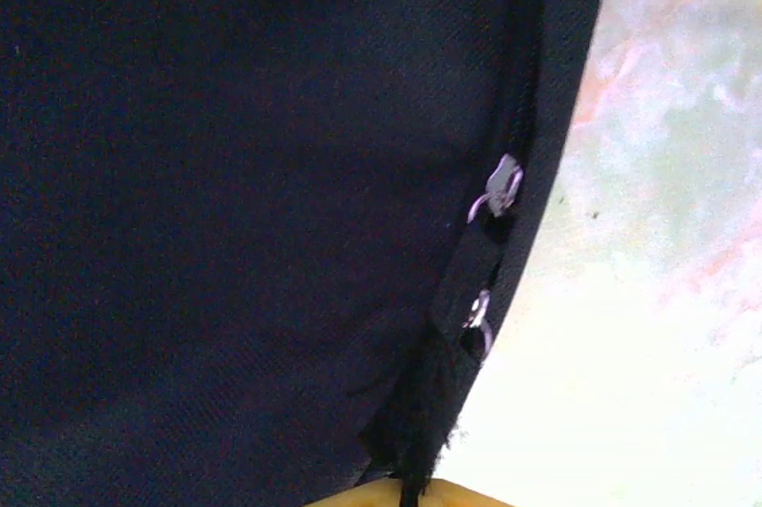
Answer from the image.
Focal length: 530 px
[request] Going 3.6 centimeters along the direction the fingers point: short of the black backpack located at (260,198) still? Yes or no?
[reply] yes
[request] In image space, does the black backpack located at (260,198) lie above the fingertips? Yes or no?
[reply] yes
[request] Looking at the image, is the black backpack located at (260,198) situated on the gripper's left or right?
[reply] left
